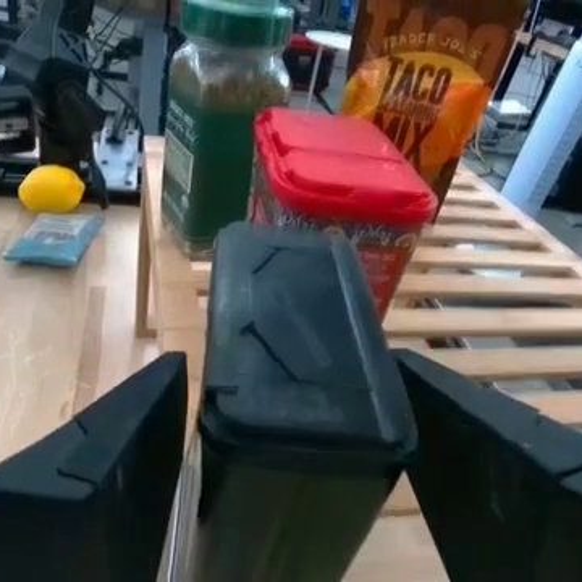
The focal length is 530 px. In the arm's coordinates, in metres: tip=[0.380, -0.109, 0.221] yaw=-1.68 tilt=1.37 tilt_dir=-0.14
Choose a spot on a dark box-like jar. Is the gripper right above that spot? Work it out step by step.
Dark box-like jar: at (304, 372)
Where the gripper would land: (290, 382)
Gap right in the image ≈ -0.004 m
Gap up in the image ≈ -0.019 m
Image right, in the arm's axes = (cos(yaw), sin(yaw)) = (cos(-1.68), sin(-1.68)) = (-0.109, -0.994)
Image up, in the arm's axes = (-sin(yaw), cos(yaw)) = (0.994, -0.109)
Move = gap right × image right + gap up × image up = -0.004 × (-0.109, -0.994) + (-0.019) × (0.994, -0.109) = (-0.018, 0.006) m
Goal = tip + move = (0.380, -0.109) + (-0.018, 0.006) = (0.362, -0.103) m
Length of the move = √((-0.018)² + 0.006²) = 0.019 m
Lined up (within 0.02 m)? 0.019 < 0.02, so yes
